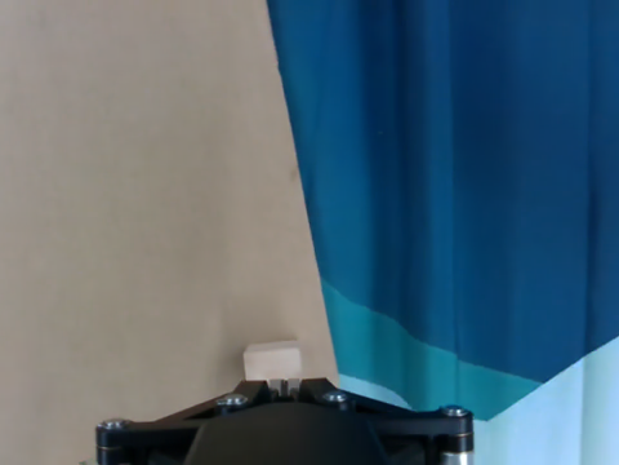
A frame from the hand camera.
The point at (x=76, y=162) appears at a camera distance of 33.6 cm.
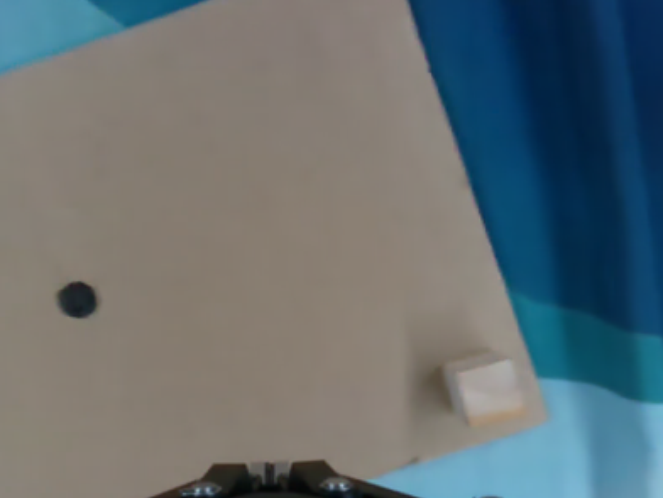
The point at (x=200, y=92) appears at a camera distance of 43.3 cm.
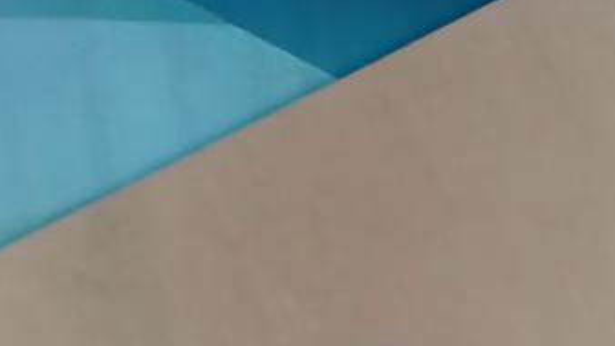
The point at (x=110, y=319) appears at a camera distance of 39.8 cm.
